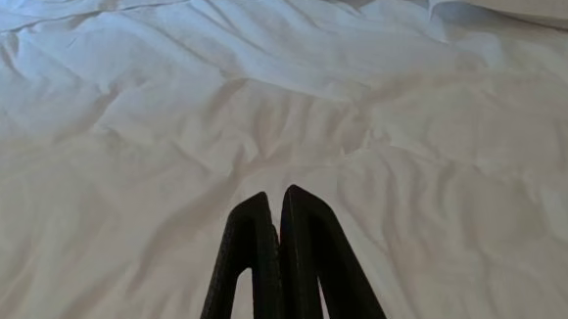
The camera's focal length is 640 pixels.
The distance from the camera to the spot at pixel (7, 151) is 63.4cm.
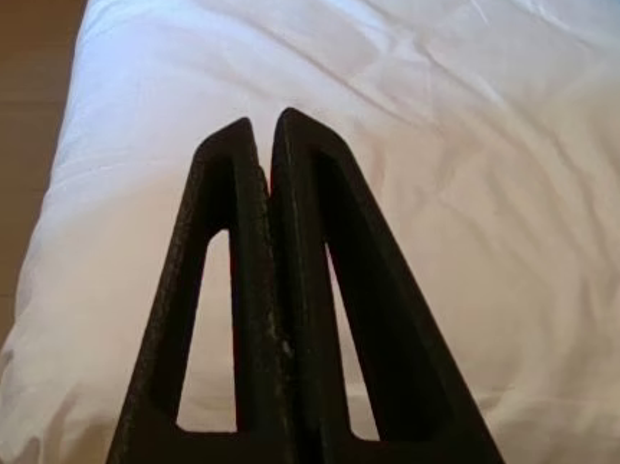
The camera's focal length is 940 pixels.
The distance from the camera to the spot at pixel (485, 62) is 64.2cm.
